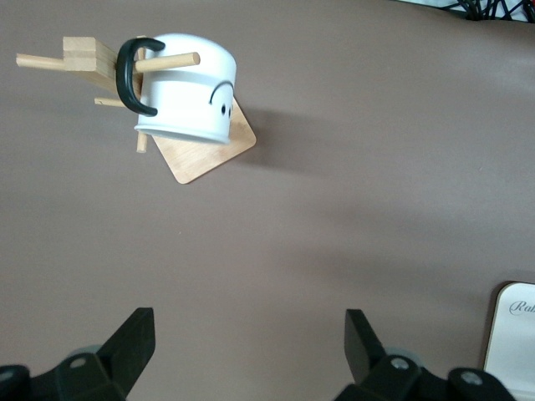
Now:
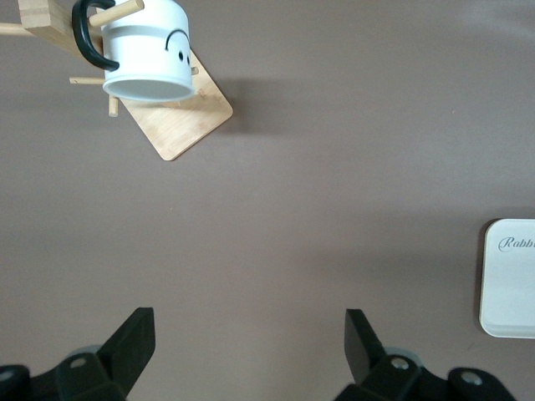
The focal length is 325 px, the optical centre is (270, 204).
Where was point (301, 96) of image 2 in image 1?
[328, 134]
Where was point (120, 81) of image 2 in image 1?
[156, 129]
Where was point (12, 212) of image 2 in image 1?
[13, 217]
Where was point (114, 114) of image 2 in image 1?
[143, 150]
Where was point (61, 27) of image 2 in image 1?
[105, 70]
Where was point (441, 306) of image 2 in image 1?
[445, 361]
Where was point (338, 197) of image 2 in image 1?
[353, 241]
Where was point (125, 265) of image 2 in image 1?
[126, 285]
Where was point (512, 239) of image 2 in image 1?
[523, 303]
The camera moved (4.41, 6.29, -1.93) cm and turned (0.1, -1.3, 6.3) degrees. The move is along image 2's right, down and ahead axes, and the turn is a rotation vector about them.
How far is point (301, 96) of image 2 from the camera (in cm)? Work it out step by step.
Match in image 1: (328, 134)
Lens distortion: small
Corrected for the turn = (328, 134) rotated by (-0.1, 1.3, -6.3) degrees = (328, 128)
Parallax in y = 128 − 96 = 32 px
Pixels from centre = 128 − 204 = -76 px
Depth = (focal length × move down − pixels from centre × move ahead) / parallax = (325 × 6.29 − (-76) × (-1.93)) / 32 = (2044.25 − 146.68) / 32 = 1897.57 / 32 = 59.3 cm
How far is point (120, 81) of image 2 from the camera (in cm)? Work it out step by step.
Match in image 1: (156, 129)
Lens distortion: small
Corrected for the turn = (156, 129) rotated by (-0.1, 1.3, -6.3) degrees = (157, 143)
Parallax in y = 143 − 81 = 62 px
Pixels from centre = 143 − 204 = -61 px
Depth = (focal length × move down − pixels from centre × move ahead) / parallax = (325 × 6.29 − (-61) × (-1.93)) / 62 = (2044.25 − 117.73) / 62 = 1926.52 / 62 = 31.1 cm
